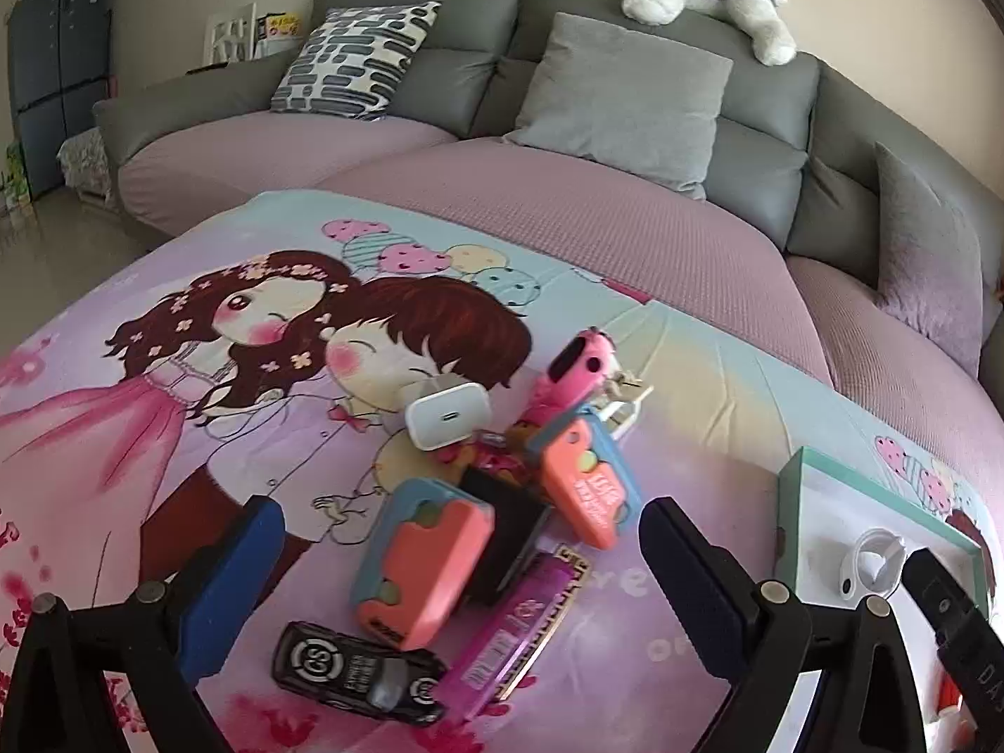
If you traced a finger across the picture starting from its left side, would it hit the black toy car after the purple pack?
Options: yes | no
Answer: no
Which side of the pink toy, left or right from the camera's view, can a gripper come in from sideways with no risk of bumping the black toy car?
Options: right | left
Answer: right
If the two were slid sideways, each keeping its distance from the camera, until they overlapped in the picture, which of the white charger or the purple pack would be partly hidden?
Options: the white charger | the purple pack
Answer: the white charger
